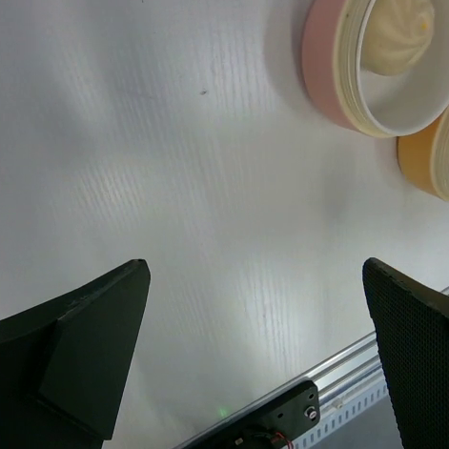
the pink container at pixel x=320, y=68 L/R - right
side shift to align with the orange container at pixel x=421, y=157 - right 14.2 centimetres
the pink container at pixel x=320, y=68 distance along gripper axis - 14.6 centimetres
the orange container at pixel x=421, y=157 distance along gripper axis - 16.2 centimetres
